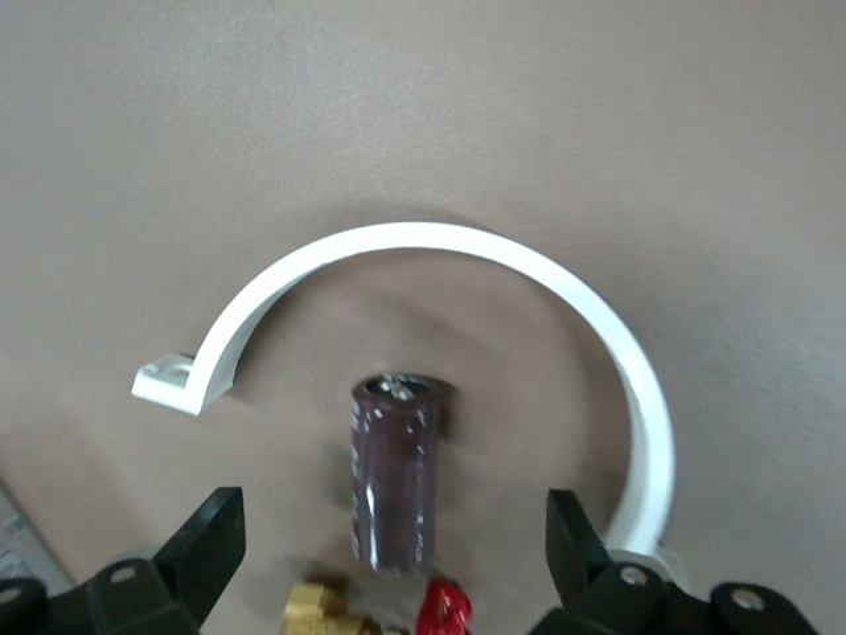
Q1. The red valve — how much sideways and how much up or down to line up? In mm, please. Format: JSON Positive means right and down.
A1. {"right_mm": 17, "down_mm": 38}

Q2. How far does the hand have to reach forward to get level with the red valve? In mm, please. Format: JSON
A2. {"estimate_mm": 9}

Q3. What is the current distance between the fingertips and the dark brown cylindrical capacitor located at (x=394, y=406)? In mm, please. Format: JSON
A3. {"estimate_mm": 36}

